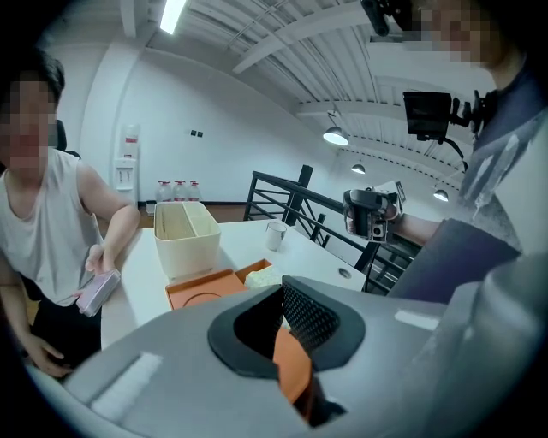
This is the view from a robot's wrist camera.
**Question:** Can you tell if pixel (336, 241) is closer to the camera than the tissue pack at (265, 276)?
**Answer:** Nope

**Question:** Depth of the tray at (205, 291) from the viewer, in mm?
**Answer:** 200 millimetres

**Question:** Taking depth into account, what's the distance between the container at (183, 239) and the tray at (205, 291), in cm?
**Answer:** 10.8 centimetres

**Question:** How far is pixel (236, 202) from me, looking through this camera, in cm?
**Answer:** 285.8 centimetres

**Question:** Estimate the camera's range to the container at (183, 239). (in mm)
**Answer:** 220 millimetres

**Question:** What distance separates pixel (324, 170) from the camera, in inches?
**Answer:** 182.9 inches

